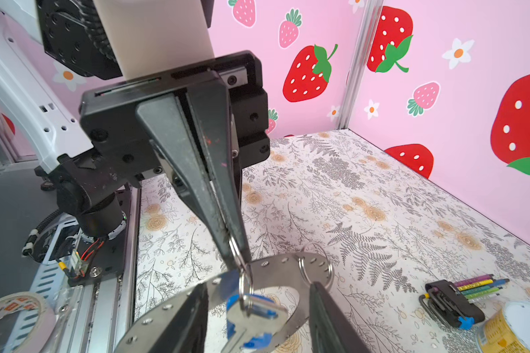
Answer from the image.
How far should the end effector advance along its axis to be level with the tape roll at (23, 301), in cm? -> 12.8 cm
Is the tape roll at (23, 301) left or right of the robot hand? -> left
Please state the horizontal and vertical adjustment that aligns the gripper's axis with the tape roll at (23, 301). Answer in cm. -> left: 30.2 cm, down: 18.6 cm
